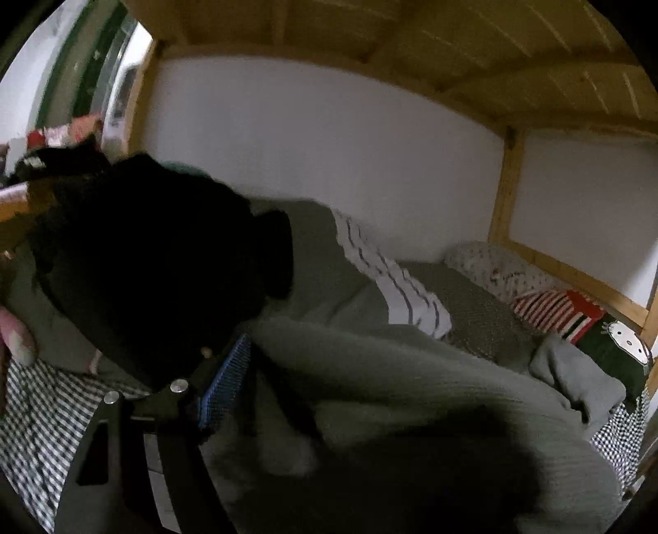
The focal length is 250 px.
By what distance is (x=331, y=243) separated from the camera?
0.637 meters

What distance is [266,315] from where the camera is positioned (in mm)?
334

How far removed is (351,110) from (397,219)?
20.56 inches

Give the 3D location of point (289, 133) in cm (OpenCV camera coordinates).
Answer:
(-13.8, -53.9, 86.5)

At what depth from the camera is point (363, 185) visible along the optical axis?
100.1 centimetres

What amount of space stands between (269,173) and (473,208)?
1056 millimetres

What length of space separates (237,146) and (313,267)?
2.257 ft

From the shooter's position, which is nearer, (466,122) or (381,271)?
(381,271)

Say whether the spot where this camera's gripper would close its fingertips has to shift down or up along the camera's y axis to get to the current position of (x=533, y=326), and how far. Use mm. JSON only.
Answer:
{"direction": "down", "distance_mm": 149}

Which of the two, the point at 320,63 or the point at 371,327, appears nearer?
the point at 371,327

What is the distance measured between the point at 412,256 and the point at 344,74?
0.905 metres

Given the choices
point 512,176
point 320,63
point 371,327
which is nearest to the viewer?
point 371,327

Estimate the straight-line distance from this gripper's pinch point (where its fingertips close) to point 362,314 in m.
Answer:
0.259

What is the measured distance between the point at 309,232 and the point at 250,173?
0.435 m

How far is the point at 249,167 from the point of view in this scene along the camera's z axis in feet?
2.890

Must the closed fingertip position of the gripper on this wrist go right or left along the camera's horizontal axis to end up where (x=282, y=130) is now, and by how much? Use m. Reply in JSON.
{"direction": "left", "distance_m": 0.165}

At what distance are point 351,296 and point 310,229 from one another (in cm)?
34.5

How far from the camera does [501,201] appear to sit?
1153 mm

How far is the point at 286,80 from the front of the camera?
777 millimetres

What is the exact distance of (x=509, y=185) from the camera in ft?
3.573

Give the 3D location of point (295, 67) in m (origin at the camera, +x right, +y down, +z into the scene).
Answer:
(-0.120, -0.823, 0.760)

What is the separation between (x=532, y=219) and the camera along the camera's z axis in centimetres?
98.5

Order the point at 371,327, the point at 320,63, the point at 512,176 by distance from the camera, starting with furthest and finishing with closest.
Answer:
the point at 512,176, the point at 320,63, the point at 371,327

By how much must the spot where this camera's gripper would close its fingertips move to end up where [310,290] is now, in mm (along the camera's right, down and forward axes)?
(-23, -5, 265)

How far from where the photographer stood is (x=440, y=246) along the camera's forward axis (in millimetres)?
1190

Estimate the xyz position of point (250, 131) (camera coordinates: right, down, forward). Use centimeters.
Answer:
(-28.8, -54.1, 83.0)

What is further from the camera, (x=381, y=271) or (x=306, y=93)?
(x=306, y=93)
